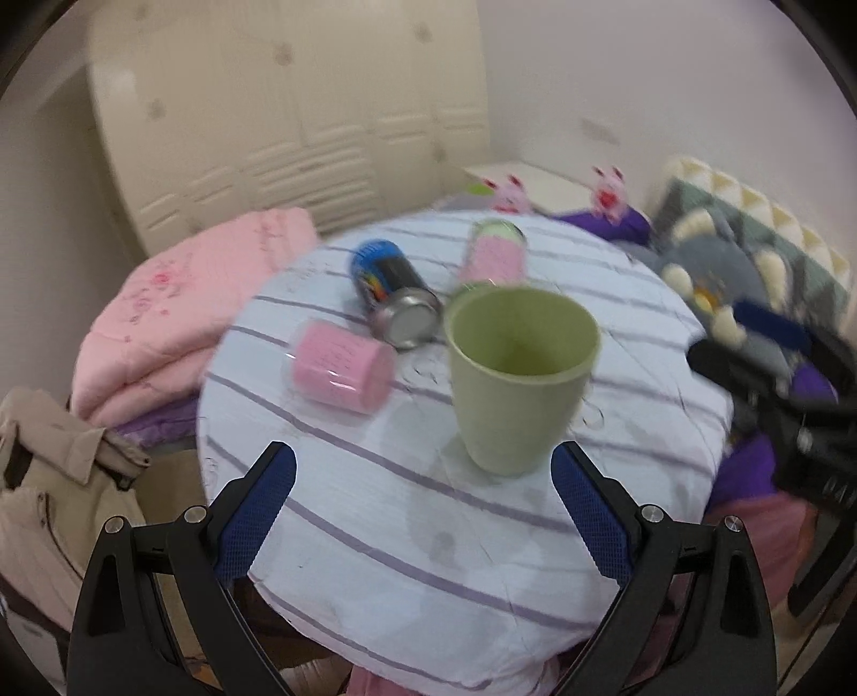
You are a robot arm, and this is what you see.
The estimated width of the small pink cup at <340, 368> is 5.6 centimetres.
